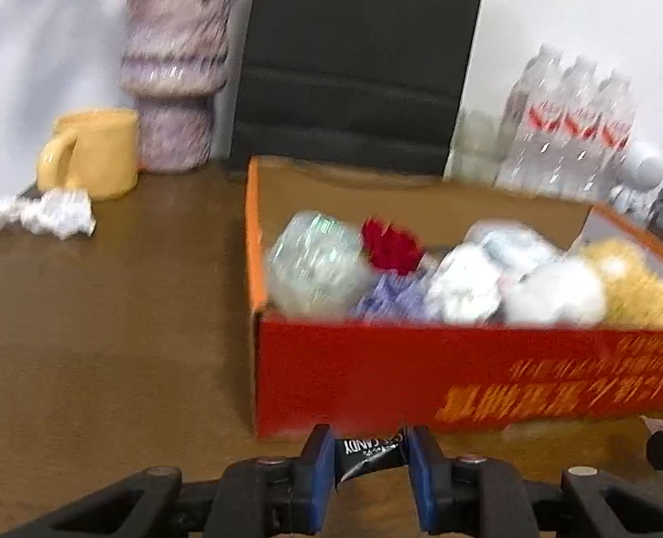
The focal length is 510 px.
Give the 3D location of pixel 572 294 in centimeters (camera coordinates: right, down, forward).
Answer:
(14.6, 1.4, 28.5)

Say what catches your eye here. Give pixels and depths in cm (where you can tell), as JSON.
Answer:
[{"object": "vase", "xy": [176, 70], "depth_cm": 51.4}, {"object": "black paper bag", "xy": [363, 43], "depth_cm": 52.8}, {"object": "crumpled white tissue", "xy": [40, 214], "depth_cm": 39.5}, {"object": "red cardboard box", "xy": [512, 389], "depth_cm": 23.3}, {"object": "black candy wrapper", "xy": [369, 451]}, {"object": "yellow mug", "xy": [94, 161], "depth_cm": 46.1}]

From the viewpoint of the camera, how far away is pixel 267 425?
0.724ft

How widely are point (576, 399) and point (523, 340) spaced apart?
6.7 centimetres

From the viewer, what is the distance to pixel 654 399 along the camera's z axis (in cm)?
26.4

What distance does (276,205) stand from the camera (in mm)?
408

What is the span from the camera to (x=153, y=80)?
513 millimetres

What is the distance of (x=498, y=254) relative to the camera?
1.223 ft

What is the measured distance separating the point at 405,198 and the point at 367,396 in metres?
0.238

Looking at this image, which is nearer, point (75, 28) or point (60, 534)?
point (60, 534)

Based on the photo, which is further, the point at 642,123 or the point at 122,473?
the point at 642,123

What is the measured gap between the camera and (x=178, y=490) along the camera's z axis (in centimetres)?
8.9

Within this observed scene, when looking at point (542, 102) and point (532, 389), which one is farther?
point (542, 102)

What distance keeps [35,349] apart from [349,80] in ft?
1.405

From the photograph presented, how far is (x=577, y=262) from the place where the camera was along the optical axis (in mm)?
307

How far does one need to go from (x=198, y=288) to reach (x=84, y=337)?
9.2 centimetres

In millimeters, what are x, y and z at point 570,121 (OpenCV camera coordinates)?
(330, -214, 636)

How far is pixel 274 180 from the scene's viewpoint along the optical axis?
0.399 metres
